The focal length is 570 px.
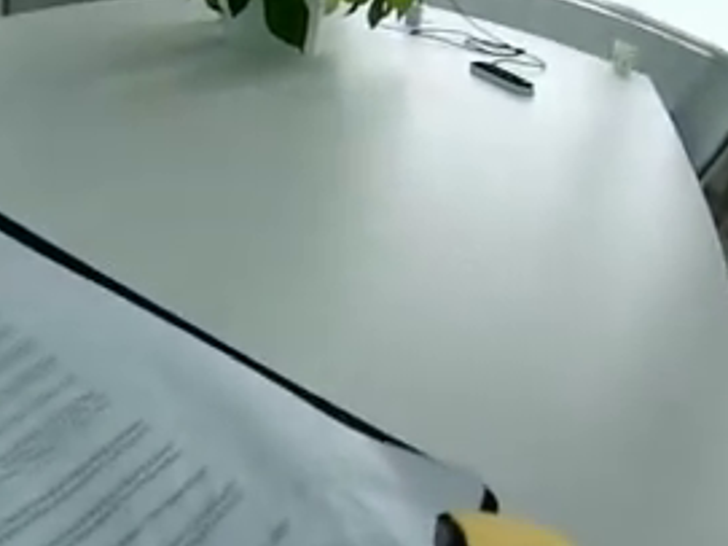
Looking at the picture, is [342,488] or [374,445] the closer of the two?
[342,488]

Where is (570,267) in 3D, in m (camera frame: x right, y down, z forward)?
(0.139, -0.003, 0.359)

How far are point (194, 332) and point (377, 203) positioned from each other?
178 millimetres

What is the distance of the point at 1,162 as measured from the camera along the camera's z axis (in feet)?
1.076

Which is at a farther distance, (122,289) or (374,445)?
(122,289)

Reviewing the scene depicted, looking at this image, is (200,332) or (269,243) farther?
(269,243)

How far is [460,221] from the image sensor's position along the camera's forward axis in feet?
1.238

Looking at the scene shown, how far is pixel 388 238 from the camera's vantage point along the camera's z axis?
33.8 centimetres

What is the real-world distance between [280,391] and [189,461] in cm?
4.6

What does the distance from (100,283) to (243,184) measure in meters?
0.140

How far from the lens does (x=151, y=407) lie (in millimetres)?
175

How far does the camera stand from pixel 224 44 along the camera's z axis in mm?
722

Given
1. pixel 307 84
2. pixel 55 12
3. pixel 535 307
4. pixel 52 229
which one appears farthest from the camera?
pixel 55 12

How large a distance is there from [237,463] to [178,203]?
0.664 ft

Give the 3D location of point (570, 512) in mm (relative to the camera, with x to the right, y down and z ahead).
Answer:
(87, 89, 197)

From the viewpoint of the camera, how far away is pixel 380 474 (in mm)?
176

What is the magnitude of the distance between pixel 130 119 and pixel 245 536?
0.385m

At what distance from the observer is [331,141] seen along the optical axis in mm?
458

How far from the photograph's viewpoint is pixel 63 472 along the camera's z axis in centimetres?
14.5

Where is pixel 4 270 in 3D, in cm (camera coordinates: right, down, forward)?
(-16.3, -0.1, 22.0)

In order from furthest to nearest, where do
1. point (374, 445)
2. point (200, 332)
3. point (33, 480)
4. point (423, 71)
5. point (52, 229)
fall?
point (423, 71) → point (52, 229) → point (200, 332) → point (374, 445) → point (33, 480)

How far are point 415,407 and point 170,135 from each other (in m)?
0.295

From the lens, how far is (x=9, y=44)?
2.071ft
